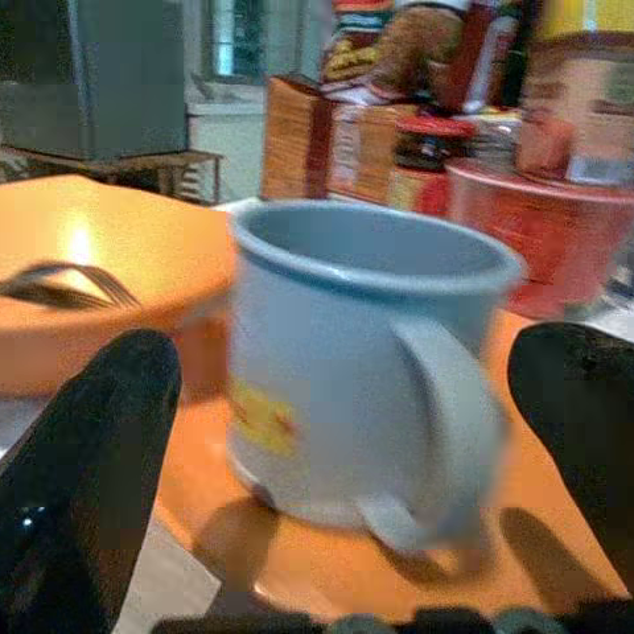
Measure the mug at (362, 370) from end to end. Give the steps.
True span ≈ 10.3 cm
Endpoints: (343, 526), (382, 207)
Apparent span = √((382 - 343)² + (526 - 207)²) = 321 px
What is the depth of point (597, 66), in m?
0.276
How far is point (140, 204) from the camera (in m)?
0.297
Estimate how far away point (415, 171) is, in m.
0.404
